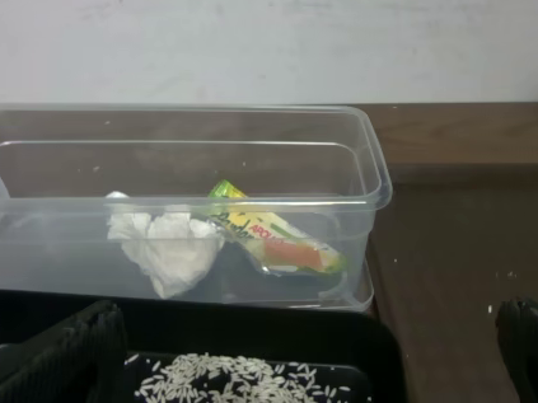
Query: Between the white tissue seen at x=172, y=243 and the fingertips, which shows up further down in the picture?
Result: In the picture, the fingertips appear further down.
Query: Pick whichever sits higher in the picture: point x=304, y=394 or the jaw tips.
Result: The jaw tips are higher in the picture.
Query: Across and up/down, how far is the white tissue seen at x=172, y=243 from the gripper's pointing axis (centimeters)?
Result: You'd move 8.5 cm to the left and 7.9 cm down.
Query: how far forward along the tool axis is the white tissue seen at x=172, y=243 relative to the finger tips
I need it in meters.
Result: 0.141 m ahead.
